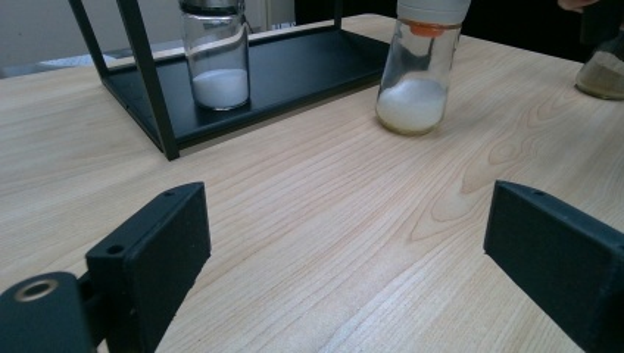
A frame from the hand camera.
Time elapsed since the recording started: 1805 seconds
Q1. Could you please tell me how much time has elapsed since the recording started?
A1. 1805 seconds have elapsed since the recording started.

Q2. Based on this photo, what's the distance between the white-lid jar at pixel 418,72 and the shelf jar at pixel 217,56 (cm)? Leave out the unit.
A2. 18.2

Q3. What's the camera-distance offset of the white-lid jar at pixel 418,72 beyond the surface at 275,208 (cm)? Leave out the unit.
A3. 5.3

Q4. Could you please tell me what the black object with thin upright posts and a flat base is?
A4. It is a black rack or shelf.

Q5. Compute the depth of the surface at 515,274 in camera coordinates. Measure in cm. Leave out the unit.
A5. 8.4

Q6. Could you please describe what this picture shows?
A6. The picture shows a light wood-grain tabletop seen between two dark gripper jaws, with glass jars of contents and a black metal rack towards the back.

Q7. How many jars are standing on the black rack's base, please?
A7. There is one jar standing on the base of the rack.

